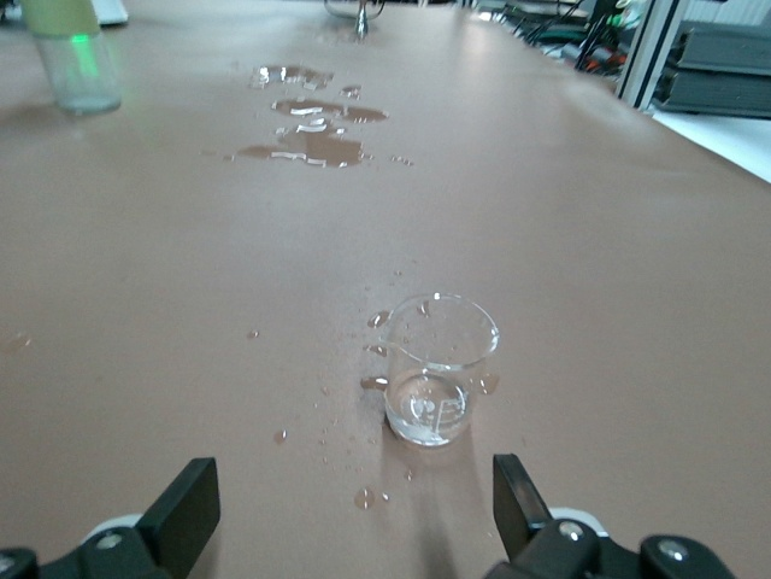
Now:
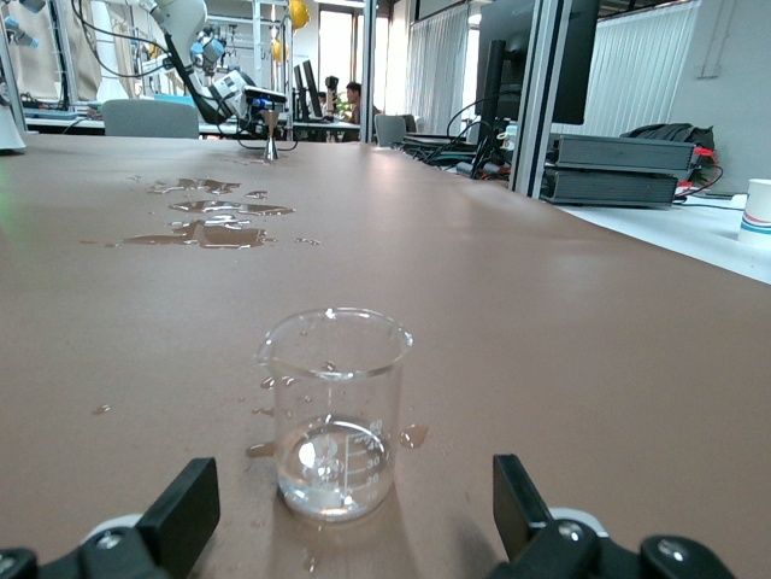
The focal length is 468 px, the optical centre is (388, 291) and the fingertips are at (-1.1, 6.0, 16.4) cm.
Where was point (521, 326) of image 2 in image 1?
[596, 280]
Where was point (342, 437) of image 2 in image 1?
[439, 400]
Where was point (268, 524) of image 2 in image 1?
[378, 441]
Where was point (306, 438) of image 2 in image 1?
[412, 397]
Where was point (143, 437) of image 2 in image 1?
[286, 361]
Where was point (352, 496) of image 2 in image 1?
[440, 435]
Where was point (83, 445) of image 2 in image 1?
[246, 364]
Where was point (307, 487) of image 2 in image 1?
[409, 425]
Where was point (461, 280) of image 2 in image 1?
[547, 220]
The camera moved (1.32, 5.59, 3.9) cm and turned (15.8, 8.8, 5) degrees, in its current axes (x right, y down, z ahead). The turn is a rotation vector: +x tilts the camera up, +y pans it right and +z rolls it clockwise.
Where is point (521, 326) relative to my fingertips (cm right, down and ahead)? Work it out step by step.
Match in image 1: (596, 280)
Lens distortion: small
Without the rotation = (596, 280) rotated by (-15.8, -8.8, -5) degrees = (523, 394)
Disparity in y = 394 − 326 = 68 px
Pixels from centre = 394 − 291 = 103 px
Depth = (focal length × move down − pixels from centre × move ahead) ÷ disparity = (468 × 5.59 − 103 × 3.9) ÷ 68 = (2616.12 − 401.7) ÷ 68 = 2214.42 ÷ 68 = 32.6 cm
Right of the camera = (x − centre x) × depth ÷ focal length = (521 − 388) × 32.6 ÷ 468 = 9.3 cm
Down from the camera = (y − centre y) × depth ÷ focal length = (326 − 291) × 32.6 ÷ 468 = 2.4 cm
From the fingertips = (right, down, depth) − fingertips = (9.3, 2.4, 32.6) − (-1.1, 6.0, 16.4) = (10.4, -3.6, 16.2) cm
Would the fingertips close on that exact spot? no
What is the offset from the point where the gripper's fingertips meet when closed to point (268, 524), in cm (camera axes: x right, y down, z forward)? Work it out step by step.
Match in image 1: (378, 441)
Lens distortion: small
Without the rotation = (378, 441) rotated by (-15.8, -8.8, -5) degrees = (320, 609)
Disparity in y = 609 − 524 = 85 px
Pixels from centre = 609 − 291 = 318 px
Depth = (focal length × move down − pixels from centre × move ahead) ÷ disparity = (468 × 5.59 − 318 × 3.9) ÷ 85 = (2616.12 − 1240.2) ÷ 85 = 1375.92 ÷ 85 = 16.2 cm
Right of the camera = (x − centre x) × depth ÷ focal length = (268 − 388) × 16.2 ÷ 468 = -4.2 cm
Down from the camera = (y − centre y) × depth ÷ focal length = (524 − 291) × 16.2 ÷ 468 = 8.1 cm
From the fingertips = (right, down, depth) − fingertips = (-4.2, 8.1, 16.2) − (-1.1, 6.0, 16.4) = (-3.1, 2.1, -0.2) cm
Would the fingertips close on that exact spot? no
